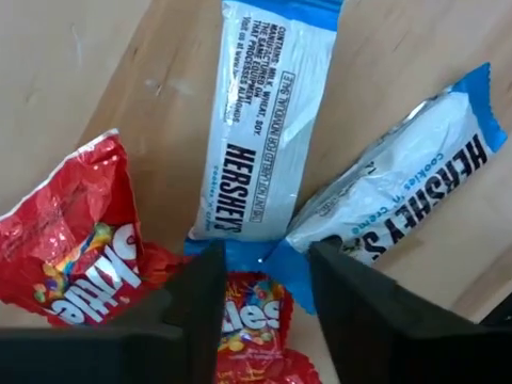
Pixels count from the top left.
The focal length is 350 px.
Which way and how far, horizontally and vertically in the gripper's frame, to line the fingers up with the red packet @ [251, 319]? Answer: Move the gripper 0.5 cm left and 3.0 cm down.
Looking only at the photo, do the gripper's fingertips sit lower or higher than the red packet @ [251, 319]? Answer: In the photo, the gripper's fingertips appear higher than the red packet @ [251, 319].
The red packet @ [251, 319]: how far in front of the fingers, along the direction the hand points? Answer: About 0.6 cm, forward only.
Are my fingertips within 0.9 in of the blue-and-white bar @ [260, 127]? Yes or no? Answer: No
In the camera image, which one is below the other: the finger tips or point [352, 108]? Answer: In the camera image, the finger tips are below point [352, 108].
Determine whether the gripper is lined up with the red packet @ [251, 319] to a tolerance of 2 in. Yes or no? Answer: Yes
